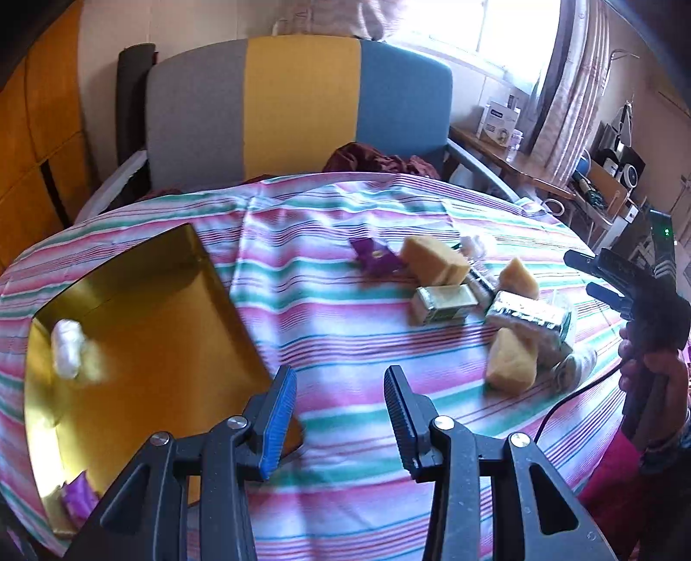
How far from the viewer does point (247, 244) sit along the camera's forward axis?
0.321 meters

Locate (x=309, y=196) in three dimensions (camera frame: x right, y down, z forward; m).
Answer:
(-0.049, -0.167, 0.398)

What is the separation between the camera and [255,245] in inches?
12.78

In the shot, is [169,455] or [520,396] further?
[520,396]

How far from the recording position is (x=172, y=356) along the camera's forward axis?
225 millimetres

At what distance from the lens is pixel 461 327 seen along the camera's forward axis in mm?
289

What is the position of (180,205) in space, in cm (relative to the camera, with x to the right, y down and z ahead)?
(-27.6, -16.7, 37.8)

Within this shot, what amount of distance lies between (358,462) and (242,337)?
6.18 inches

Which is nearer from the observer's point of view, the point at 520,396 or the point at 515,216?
the point at 520,396

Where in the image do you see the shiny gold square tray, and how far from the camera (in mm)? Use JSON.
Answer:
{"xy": [143, 311], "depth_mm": 250}

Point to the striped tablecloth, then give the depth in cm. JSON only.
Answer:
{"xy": [328, 311], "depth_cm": 27.4}

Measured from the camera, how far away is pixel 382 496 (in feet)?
0.548

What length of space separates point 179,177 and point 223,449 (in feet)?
3.295

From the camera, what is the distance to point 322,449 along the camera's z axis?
0.623ft

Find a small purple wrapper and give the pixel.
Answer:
(76, 496)

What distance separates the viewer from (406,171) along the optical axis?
1.917 ft

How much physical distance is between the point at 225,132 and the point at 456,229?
78.0 centimetres

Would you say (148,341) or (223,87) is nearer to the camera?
(148,341)

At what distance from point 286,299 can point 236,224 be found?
0.509ft

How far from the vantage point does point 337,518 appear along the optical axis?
15.4 centimetres

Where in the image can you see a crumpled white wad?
(67, 348)
